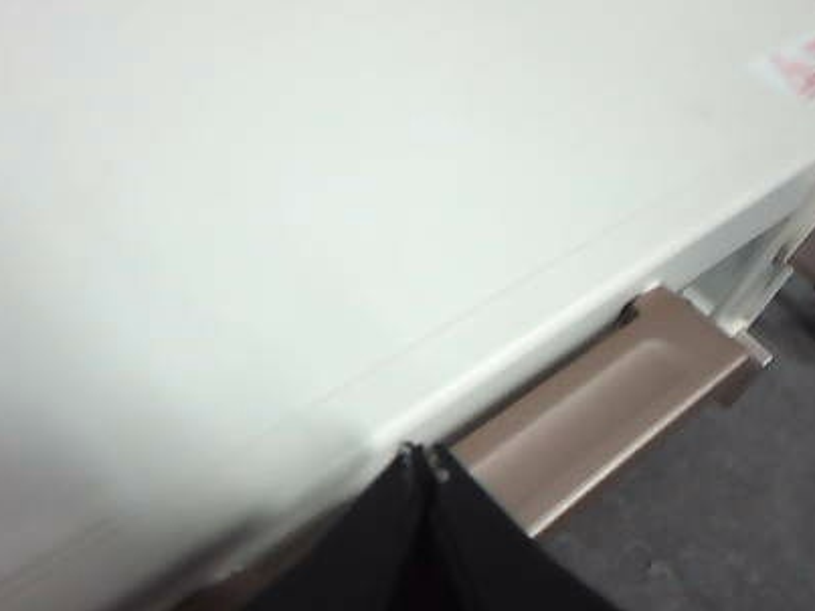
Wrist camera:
**Question:** How far would my fingertips travel in a straight line to get to the beige handle?
(A) 23 cm (B) 14 cm (C) 8 cm
**Answer:** C

